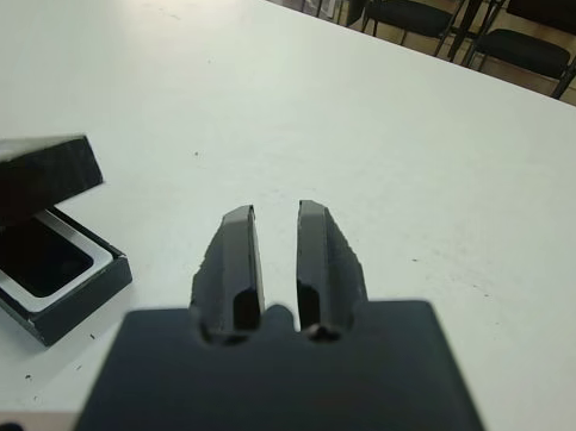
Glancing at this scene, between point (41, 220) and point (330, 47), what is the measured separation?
46.9 centimetres

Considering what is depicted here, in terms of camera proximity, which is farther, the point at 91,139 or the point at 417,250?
the point at 91,139

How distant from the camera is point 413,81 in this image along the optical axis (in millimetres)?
471

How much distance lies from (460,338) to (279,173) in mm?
171

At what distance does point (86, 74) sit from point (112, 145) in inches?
5.52

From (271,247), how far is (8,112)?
0.256m

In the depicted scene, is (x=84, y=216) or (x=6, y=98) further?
(x=6, y=98)

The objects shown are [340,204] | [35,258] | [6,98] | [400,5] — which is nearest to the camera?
[35,258]

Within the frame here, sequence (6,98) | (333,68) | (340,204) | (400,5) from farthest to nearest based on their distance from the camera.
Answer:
(400,5) > (333,68) > (6,98) > (340,204)

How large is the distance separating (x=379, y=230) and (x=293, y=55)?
33.1 cm

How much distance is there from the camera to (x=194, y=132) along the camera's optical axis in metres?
0.314

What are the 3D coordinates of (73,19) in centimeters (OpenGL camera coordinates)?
(-29.0, 26.5, -48.1)

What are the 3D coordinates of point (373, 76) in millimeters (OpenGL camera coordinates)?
(111, 180, -465)

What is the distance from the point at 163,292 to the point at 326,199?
0.136 m

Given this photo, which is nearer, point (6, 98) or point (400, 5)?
point (6, 98)

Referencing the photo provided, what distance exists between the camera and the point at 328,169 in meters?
0.300

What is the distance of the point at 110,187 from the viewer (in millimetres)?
245

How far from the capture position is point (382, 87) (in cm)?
44.4

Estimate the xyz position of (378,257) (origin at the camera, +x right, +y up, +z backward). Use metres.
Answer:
(0.060, -0.028, -0.233)

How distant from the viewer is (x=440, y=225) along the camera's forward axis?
267mm

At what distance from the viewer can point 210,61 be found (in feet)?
1.434

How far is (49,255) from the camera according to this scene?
0.173 m

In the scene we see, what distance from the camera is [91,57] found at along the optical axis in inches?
15.67
